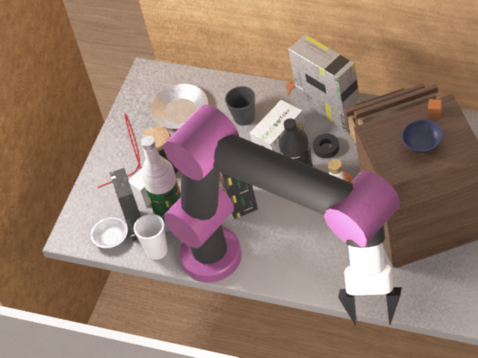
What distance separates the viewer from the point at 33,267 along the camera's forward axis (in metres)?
4.172

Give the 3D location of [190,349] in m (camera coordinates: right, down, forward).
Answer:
(-0.102, 0.360, 3.323)

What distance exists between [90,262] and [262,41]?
2.518 feet

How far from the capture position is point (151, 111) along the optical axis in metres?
3.984

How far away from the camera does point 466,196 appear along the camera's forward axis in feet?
11.422

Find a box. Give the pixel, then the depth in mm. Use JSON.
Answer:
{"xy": [323, 80], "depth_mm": 3776}

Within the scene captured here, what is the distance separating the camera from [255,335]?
4.472m

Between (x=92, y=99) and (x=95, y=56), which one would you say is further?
(x=95, y=56)

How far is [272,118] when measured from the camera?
151.39 inches

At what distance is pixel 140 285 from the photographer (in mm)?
4640

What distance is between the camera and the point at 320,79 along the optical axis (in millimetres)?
3788

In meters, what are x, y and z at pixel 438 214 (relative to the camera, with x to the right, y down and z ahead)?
(0.442, 0.079, 3.500)

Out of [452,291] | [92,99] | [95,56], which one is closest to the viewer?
[452,291]

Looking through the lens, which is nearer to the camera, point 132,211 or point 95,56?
point 132,211

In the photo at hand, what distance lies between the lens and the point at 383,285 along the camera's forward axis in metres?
3.297

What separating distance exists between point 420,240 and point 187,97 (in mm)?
793

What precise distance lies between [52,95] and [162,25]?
0.346 m

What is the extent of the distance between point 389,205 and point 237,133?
349mm
